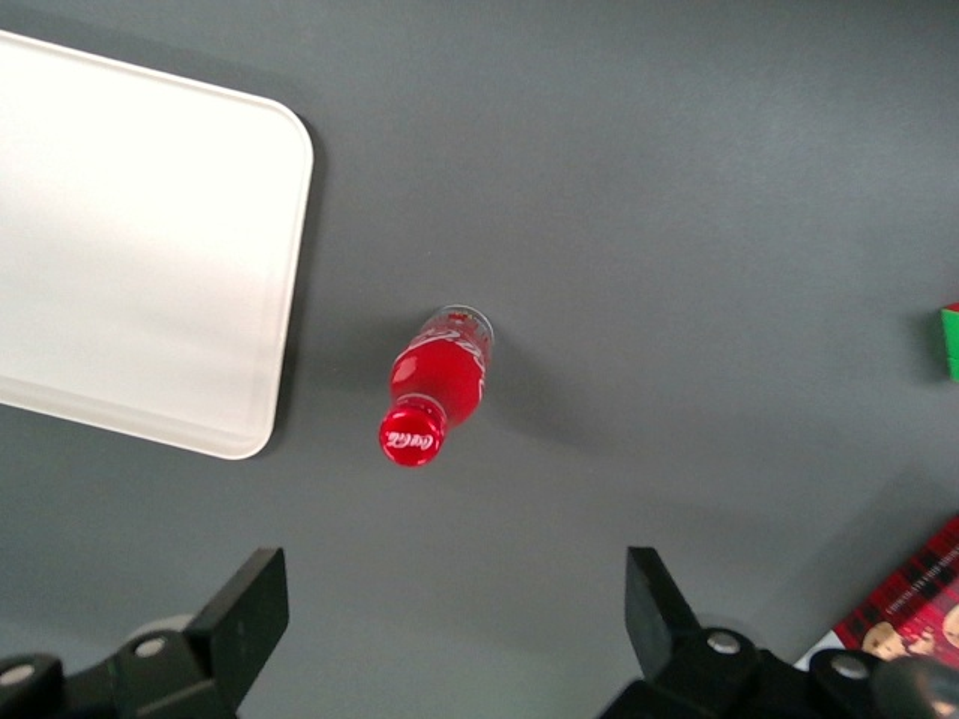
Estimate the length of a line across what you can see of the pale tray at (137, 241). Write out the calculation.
Real size ~ 26.9 cm
Edges: (107, 428), (160, 73)
Size in pixels = sqrt((160 - 107)**2 + (428 - 73)**2) = 359 px
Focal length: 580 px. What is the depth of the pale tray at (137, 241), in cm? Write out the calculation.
Depth = focal length * real size / size in pixels = 580 * 26.9 / 359 = 43.5 cm
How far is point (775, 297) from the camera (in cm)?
41.0
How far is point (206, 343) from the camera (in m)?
0.437
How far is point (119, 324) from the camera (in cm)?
43.6
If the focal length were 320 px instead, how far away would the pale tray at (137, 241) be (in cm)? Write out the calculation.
Depth = focal length * real size / size in pixels = 320 * 26.9 / 359 = 24.0 cm
